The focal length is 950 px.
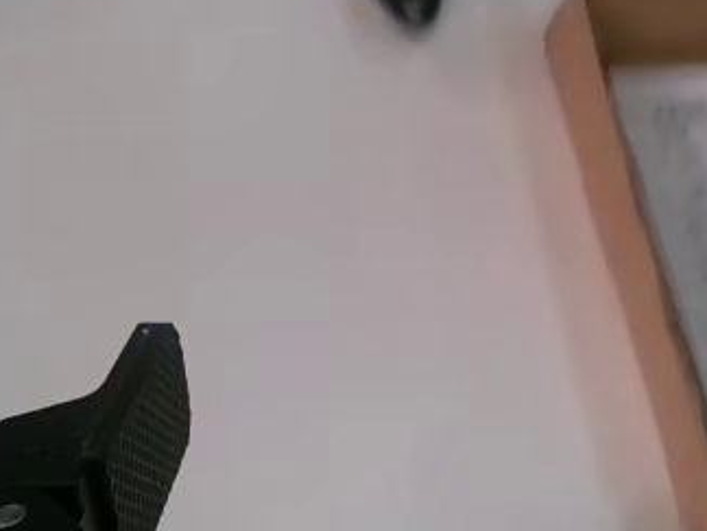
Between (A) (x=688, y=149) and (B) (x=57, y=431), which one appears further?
(A) (x=688, y=149)

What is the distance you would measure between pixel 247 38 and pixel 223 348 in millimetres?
150

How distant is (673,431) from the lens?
379 millimetres

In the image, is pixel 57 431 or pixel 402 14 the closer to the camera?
pixel 57 431

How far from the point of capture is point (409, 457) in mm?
367

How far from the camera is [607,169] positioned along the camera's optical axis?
0.418 metres

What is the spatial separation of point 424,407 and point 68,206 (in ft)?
0.535

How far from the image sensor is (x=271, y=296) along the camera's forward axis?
38.7 cm

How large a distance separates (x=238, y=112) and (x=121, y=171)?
0.058m

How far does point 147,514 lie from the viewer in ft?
0.411

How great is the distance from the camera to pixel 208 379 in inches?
14.52

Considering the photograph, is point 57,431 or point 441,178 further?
point 441,178

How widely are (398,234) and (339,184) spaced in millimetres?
34

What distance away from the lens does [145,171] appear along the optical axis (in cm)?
40.2

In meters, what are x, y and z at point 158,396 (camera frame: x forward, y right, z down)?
(0.133, -0.027, 0.018)

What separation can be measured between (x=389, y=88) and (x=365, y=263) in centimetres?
9.0

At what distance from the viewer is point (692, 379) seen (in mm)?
385

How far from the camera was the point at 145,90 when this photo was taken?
16.47 inches

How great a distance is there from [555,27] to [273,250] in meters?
0.178

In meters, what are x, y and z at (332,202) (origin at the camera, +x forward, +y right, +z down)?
(0.411, -0.008, -0.027)

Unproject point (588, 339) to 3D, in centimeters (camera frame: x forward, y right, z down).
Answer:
(40.3, 10.1, 3.2)
